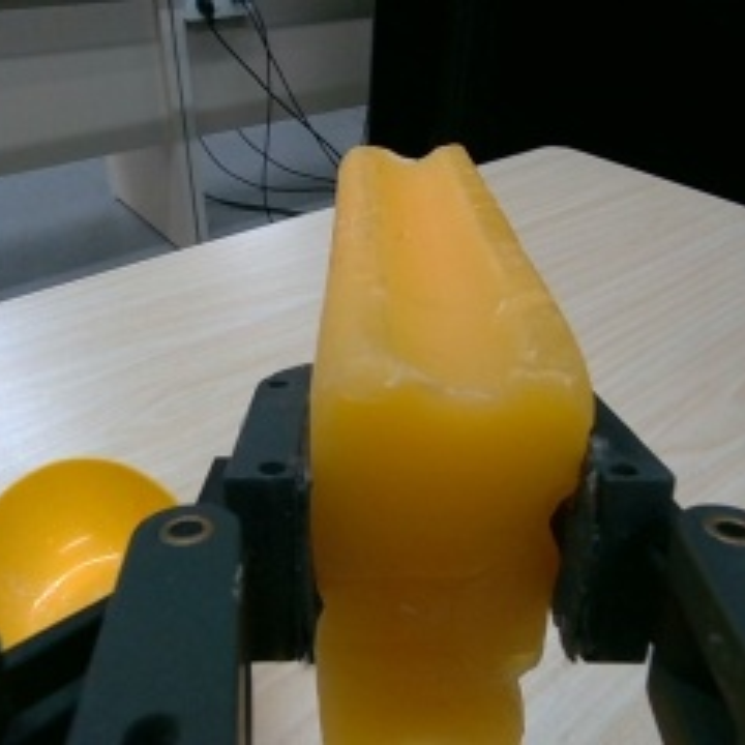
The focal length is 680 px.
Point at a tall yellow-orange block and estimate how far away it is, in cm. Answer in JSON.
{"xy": [460, 532], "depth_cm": 7.7}
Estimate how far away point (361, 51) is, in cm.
177.8
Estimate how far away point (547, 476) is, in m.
0.075
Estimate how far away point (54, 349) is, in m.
0.392
